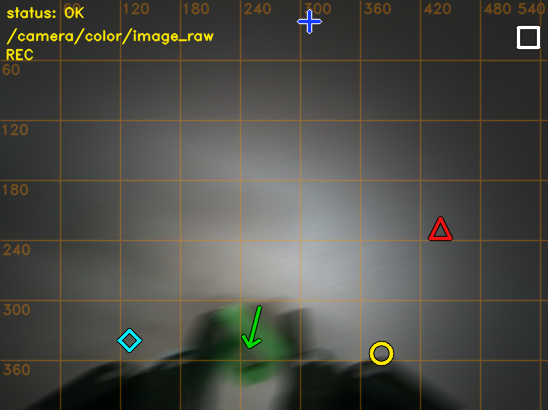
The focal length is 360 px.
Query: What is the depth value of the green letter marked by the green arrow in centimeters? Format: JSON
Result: {"answer_cm": 16.5}
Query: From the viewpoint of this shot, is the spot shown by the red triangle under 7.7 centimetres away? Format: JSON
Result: {"answer": false}
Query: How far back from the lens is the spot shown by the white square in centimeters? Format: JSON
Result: {"answer_cm": 19.2}
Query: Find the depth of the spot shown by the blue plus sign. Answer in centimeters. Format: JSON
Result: {"answer_cm": 17.9}
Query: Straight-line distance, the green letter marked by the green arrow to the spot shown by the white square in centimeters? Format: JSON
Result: {"answer_cm": 21.7}
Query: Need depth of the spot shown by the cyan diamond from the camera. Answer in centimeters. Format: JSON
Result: {"answer_cm": 16.4}
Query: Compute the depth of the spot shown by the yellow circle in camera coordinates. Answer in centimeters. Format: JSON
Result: {"answer_cm": 17.6}
